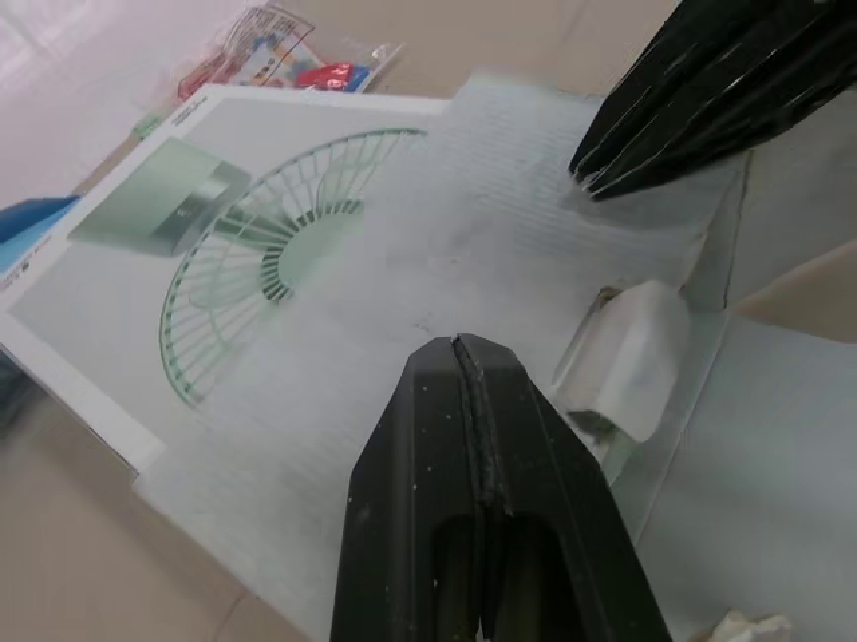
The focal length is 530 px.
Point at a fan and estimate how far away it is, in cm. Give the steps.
Pixel: (248, 261)
Opposite edges: (162, 361), (361, 133)
Size in the image = √((361 - 162)² + (361 - 133)²) = 303 px
Real size ≈ 9.8 cm
Depth = focal length · real size / size in the image = 530 · 9.8 / 303 = 17.1 cm
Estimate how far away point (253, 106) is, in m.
0.222
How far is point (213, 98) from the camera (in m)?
0.239
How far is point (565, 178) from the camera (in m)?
0.134
